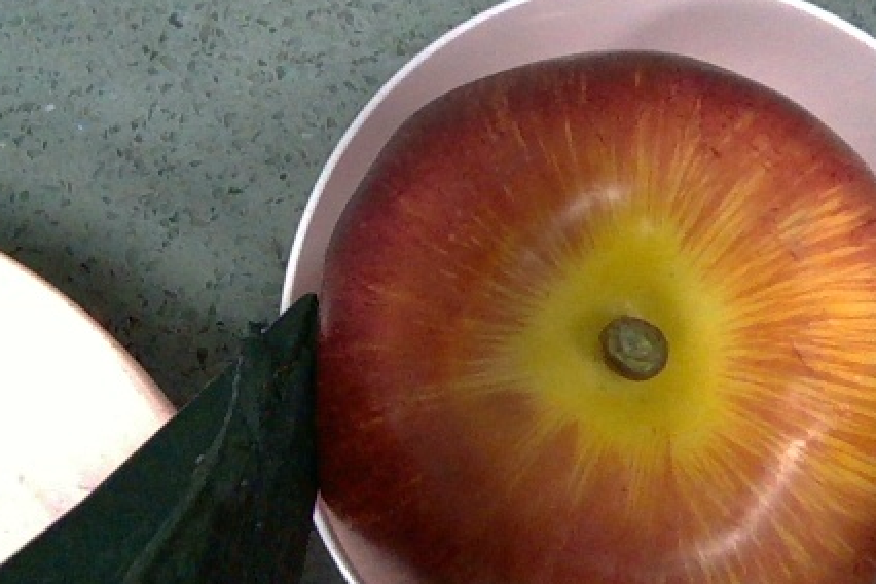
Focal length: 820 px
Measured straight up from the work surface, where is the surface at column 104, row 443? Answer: 0.6 inches
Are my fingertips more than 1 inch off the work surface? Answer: yes
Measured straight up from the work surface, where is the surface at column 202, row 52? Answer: 0.0 inches
